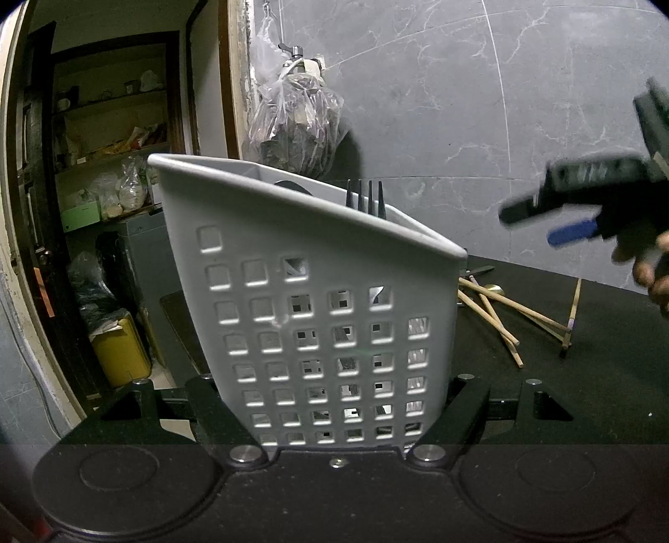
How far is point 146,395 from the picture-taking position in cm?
7.7

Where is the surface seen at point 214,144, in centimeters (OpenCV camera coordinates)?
(-64.1, -75.5, 141.7)

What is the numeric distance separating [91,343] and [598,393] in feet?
5.614

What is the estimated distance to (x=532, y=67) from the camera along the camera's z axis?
315mm

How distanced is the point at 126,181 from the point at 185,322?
168.6 cm

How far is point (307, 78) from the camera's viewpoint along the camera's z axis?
0.538 metres

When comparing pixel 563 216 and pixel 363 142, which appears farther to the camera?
pixel 363 142

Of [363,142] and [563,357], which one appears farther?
[363,142]

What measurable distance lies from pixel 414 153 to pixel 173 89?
176.4 cm

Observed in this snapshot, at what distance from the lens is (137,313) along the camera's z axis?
1.375m

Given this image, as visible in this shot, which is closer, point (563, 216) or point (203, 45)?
point (563, 216)

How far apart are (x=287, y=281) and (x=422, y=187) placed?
0.553 meters

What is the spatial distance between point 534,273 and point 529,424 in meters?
0.437

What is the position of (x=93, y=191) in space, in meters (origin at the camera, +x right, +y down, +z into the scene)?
(-1.427, -0.578, 1.355)

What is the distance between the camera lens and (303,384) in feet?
0.291

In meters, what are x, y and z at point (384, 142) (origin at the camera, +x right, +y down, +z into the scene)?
(0.094, -0.305, 0.593)

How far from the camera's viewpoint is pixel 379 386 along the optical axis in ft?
0.293

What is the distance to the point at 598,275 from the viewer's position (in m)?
0.353

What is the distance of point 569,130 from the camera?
0.317 m

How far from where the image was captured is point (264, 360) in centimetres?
8.6

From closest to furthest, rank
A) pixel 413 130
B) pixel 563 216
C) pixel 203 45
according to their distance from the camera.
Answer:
pixel 563 216
pixel 413 130
pixel 203 45

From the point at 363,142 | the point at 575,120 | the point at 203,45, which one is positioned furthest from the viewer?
the point at 203,45

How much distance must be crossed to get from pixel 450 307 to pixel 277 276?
0.046 meters
